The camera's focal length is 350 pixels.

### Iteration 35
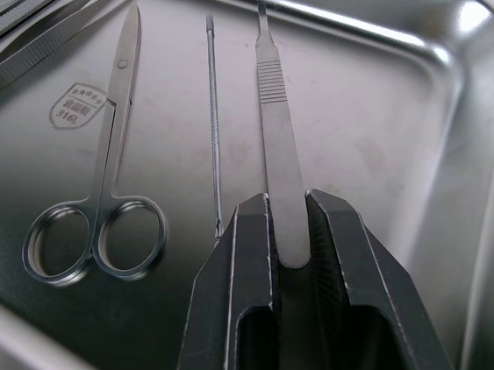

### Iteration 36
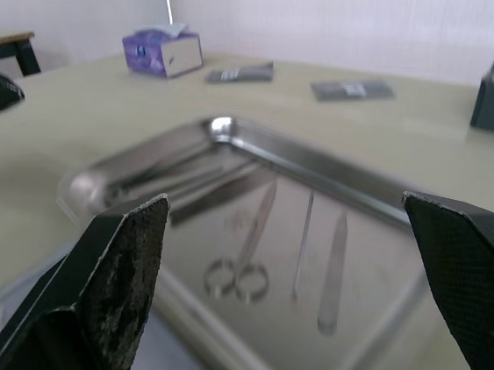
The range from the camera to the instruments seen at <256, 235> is twenty-eight centimetres.
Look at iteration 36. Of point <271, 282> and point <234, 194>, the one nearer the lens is point <271, 282>.
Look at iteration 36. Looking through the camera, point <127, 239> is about seven centimetres away.
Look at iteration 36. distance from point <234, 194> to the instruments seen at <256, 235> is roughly six centimetres
